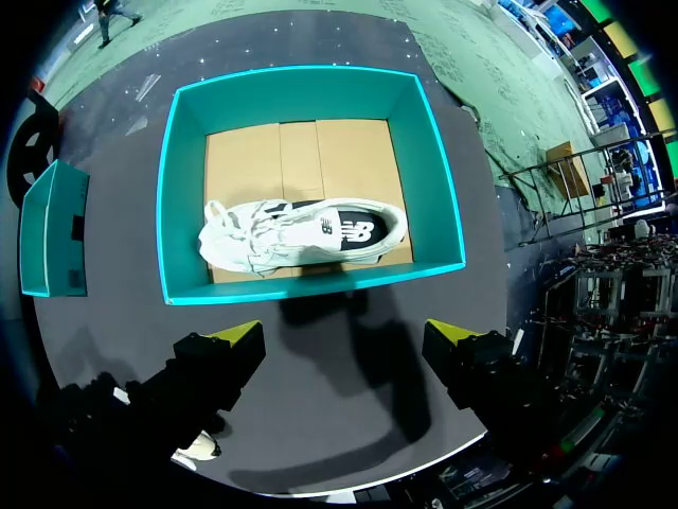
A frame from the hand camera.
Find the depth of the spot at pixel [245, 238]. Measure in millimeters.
262 millimeters
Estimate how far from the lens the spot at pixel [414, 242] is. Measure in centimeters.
37.5 centimeters
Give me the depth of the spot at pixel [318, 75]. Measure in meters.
0.256 meters
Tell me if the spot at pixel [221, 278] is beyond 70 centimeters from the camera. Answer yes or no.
no
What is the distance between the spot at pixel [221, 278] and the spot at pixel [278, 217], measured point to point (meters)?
0.157 meters
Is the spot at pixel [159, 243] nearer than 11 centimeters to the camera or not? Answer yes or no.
no
